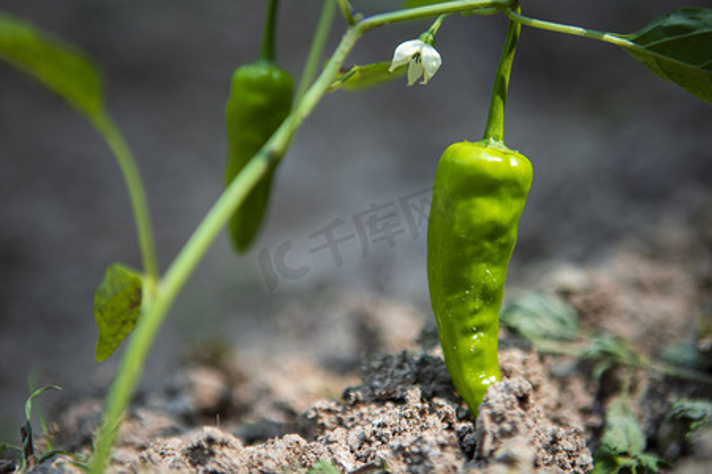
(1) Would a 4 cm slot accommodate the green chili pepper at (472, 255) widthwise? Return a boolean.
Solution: true
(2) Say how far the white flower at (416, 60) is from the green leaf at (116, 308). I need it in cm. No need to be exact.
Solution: 13
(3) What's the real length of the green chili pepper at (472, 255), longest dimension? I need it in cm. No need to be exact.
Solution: 9
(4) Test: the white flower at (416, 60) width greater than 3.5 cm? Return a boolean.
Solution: false
